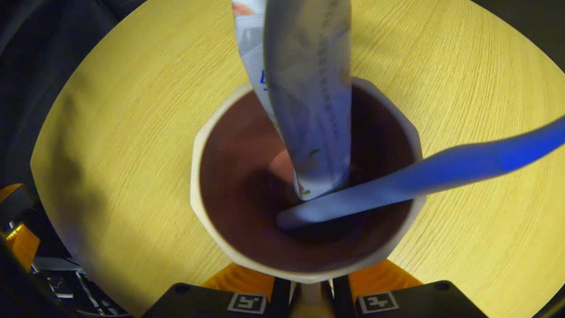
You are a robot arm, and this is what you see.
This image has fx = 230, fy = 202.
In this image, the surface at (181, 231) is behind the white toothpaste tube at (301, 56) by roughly 13.0 cm.
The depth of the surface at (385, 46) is 18.0 cm.
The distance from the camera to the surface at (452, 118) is 15.6 cm.
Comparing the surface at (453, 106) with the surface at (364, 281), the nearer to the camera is the surface at (364, 281).
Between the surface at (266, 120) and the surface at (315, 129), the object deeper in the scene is the surface at (266, 120).
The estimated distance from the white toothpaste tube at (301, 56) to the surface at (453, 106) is 19.1 cm.
